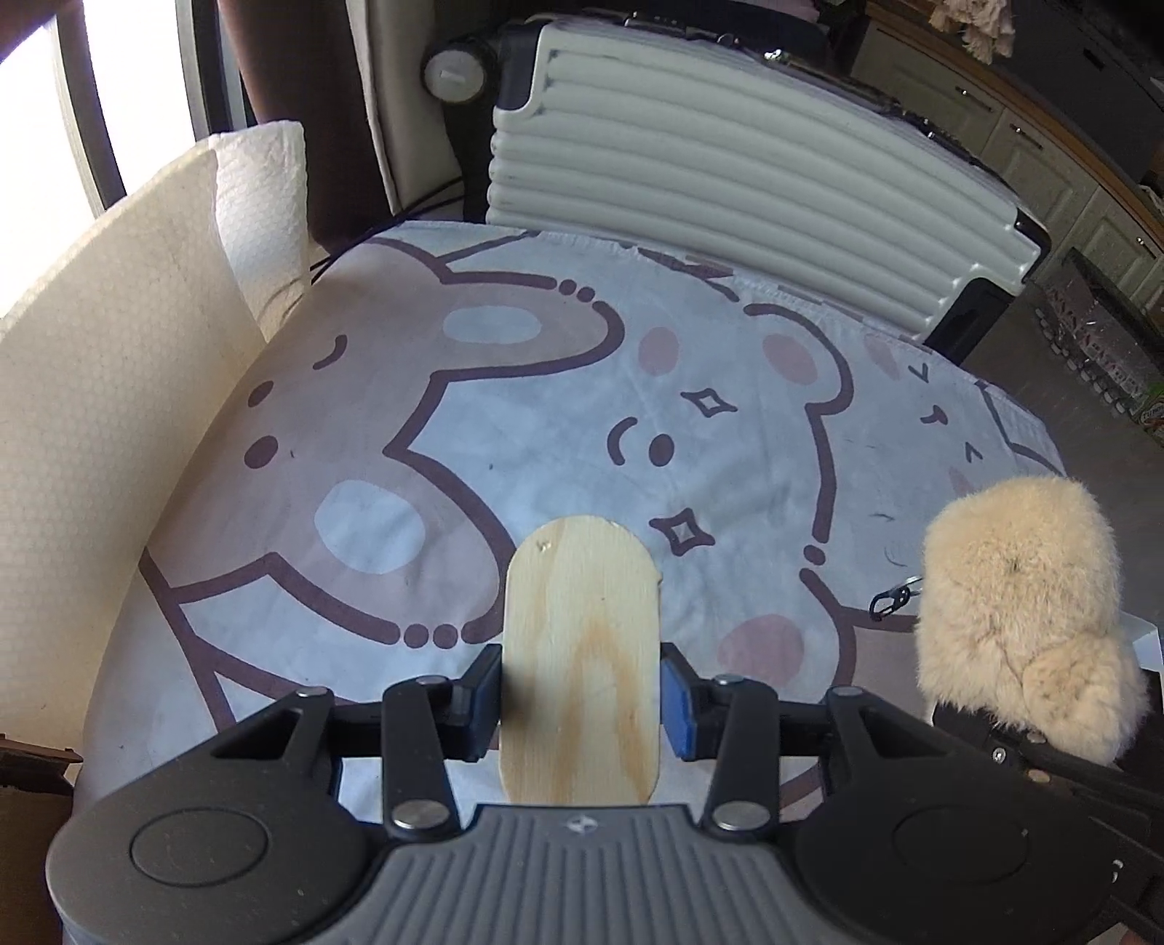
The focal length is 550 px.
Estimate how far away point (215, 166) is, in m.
0.226
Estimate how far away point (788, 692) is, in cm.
25.3
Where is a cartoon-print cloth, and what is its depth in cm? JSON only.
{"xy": [463, 388], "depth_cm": 31.8}
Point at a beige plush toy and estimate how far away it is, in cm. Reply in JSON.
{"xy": [1020, 634], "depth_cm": 12.1}
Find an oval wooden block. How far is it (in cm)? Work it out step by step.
Location: (580, 644)
Endpoints: (503, 659), (658, 662)
Size in the image = √((658 − 503)² + (662 − 659)²) = 155 px
Real size ≈ 4.1 cm
Distance from the camera = focal length × real size ÷ size in the image = 550 × 4.1 ÷ 155 = 14.5 cm
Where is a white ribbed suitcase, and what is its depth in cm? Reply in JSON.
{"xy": [709, 149], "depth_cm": 32.1}
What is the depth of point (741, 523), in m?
0.297
